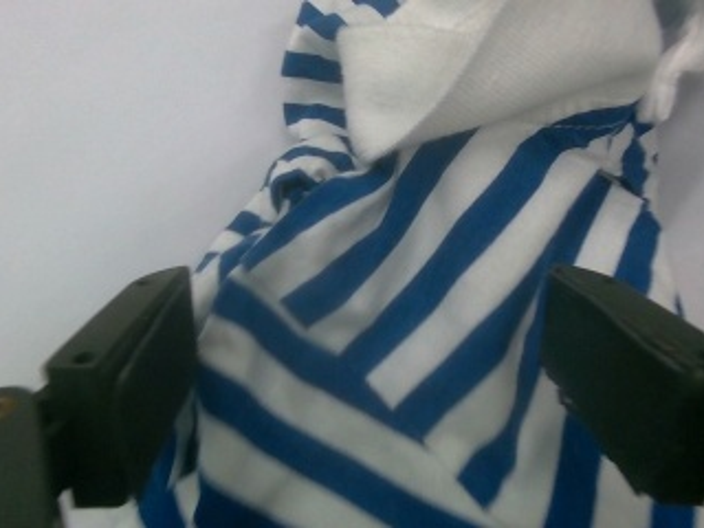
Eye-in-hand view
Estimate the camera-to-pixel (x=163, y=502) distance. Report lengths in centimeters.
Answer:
9.5cm
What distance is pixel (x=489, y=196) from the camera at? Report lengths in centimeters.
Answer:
15.7cm
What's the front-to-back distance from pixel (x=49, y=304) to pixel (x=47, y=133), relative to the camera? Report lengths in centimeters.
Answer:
4.1cm
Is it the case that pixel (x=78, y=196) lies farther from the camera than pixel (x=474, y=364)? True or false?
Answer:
True
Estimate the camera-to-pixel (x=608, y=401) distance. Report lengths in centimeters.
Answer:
8.2cm
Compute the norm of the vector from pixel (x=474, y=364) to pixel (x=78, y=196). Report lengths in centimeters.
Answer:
14.8cm
